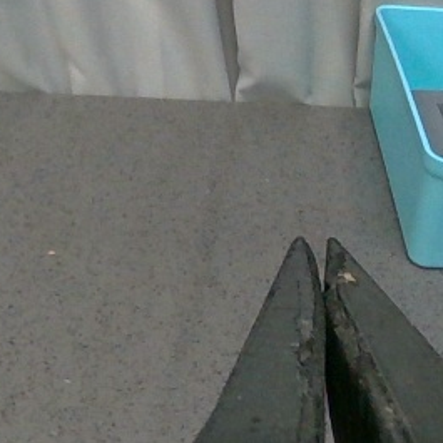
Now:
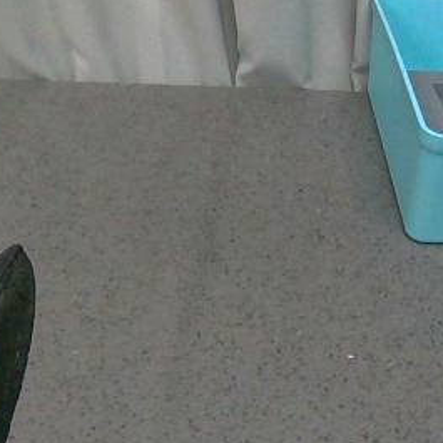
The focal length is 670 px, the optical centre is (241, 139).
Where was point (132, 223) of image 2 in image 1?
[128, 244]
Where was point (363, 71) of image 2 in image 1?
[365, 86]
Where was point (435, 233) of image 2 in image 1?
[438, 258]
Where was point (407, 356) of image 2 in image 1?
hidden
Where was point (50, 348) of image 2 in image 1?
[42, 377]
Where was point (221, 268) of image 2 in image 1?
[218, 293]
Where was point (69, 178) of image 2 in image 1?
[64, 195]
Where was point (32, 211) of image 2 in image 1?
[25, 230]
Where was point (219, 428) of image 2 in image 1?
out of view
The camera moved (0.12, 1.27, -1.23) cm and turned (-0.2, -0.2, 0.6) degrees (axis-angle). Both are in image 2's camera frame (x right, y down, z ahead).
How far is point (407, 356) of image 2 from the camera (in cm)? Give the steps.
In image 1: hidden, so can't triangulate
Depth ≈ 40.7 cm
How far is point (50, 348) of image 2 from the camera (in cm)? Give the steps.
In image 1: (42, 377)
Lens distortion: small
With the camera's turn undone = (42, 377) rotated by (0.2, 0.2, -0.6) degrees = (47, 376)
Parallax in y = 376 - 348 = 28 px
Pixels from centre = 376 - 139 = 237 px
Depth = (focal length × move down - pixels from centre × move ahead) / parallax = (670 × 1.27 - 237 × (-1.23)) / 28 = (850.9 - (-291.51)) / 28 = 1142.41 / 28 = 40.8 cm
